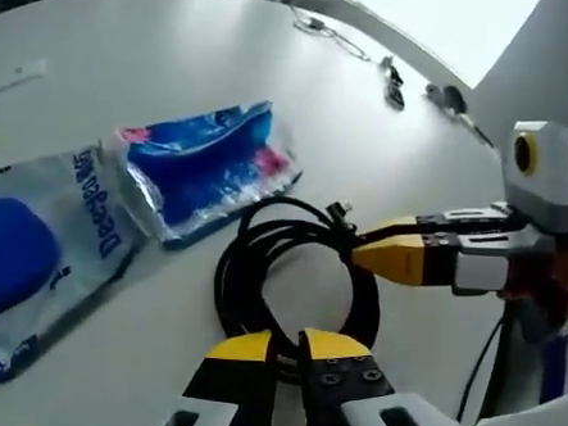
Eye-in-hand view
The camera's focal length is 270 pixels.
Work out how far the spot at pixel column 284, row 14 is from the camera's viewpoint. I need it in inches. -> 29.8
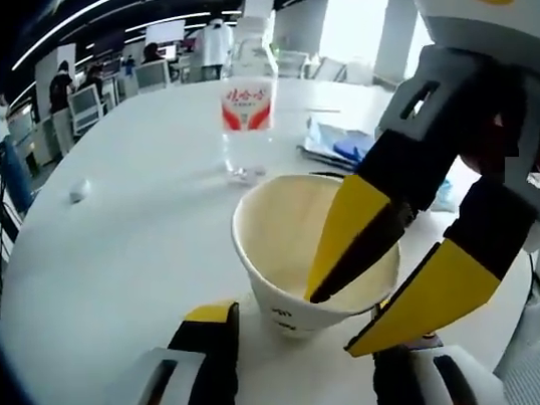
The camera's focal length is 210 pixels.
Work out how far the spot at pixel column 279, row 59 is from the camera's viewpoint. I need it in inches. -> 107.2
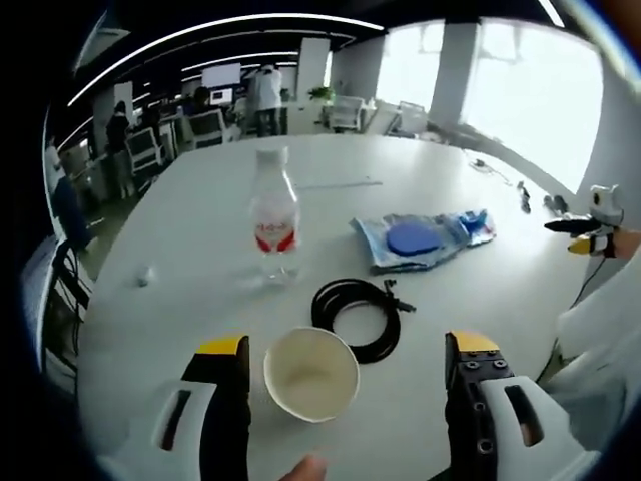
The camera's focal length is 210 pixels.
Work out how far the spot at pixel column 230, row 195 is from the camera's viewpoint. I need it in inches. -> 18.0
